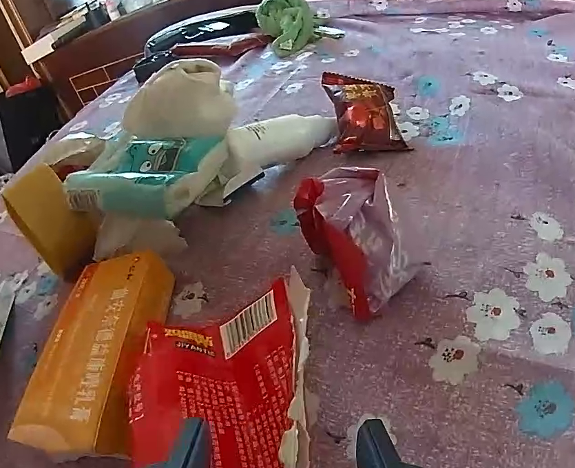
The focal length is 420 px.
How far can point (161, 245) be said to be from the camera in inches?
8.29

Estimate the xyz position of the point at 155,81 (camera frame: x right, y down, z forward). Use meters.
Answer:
(-0.074, -0.091, 0.227)

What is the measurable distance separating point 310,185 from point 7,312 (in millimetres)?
198

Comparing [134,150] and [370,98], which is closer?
[134,150]

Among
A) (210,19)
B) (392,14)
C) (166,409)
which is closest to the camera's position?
(166,409)

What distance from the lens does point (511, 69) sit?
13.26 inches

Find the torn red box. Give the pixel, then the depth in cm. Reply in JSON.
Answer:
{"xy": [227, 395], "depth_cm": 13.8}

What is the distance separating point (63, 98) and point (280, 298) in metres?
1.418

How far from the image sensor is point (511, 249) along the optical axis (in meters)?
0.177

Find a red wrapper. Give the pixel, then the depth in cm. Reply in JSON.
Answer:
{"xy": [358, 251], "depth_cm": 15.8}

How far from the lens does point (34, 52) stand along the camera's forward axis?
107.3 cm

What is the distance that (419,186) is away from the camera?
22.7 cm

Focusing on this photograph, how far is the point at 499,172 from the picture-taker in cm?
22.2

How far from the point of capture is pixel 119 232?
0.674ft

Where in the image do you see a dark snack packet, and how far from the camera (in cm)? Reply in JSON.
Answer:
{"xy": [365, 116], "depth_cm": 25.9}

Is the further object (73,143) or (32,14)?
(32,14)

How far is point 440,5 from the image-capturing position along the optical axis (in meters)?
0.539

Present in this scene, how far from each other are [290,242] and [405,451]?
0.395 ft

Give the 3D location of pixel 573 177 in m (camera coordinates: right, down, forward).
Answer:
(0.163, -0.041, 0.203)
